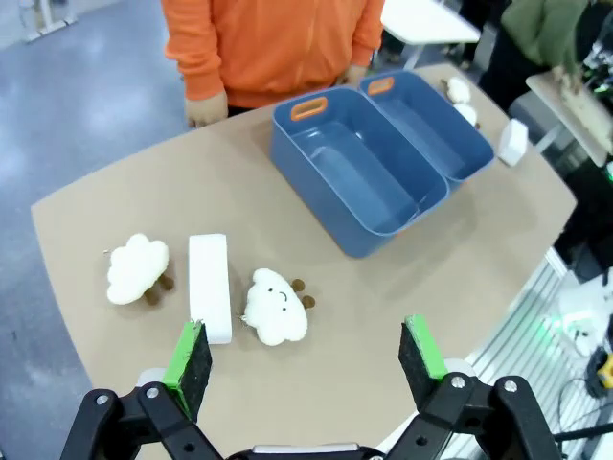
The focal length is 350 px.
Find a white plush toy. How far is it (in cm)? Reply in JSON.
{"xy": [275, 311], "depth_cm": 43.6}
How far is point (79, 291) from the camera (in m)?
0.420
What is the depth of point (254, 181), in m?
0.572
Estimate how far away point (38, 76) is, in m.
1.705
